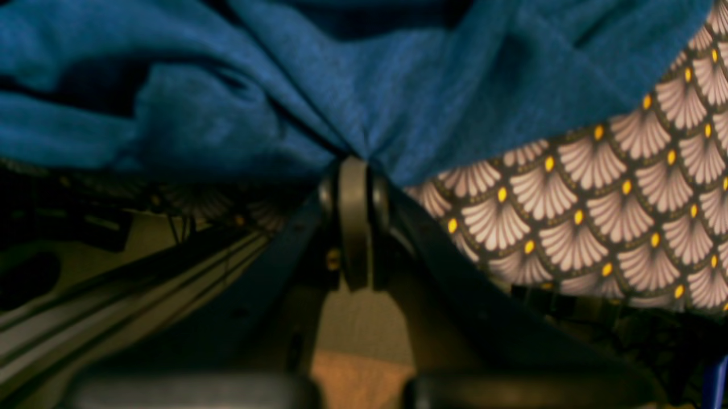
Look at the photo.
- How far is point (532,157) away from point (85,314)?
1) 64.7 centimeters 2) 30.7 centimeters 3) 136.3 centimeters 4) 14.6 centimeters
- 2)
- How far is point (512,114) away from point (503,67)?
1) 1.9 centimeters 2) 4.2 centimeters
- 1)
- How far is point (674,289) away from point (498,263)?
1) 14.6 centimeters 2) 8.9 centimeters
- 2)
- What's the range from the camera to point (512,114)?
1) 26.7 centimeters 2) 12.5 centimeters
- 2)
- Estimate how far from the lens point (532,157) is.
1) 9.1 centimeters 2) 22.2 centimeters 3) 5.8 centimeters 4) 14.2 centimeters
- 4)
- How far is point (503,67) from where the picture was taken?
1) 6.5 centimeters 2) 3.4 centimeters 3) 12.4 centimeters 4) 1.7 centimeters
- 3)
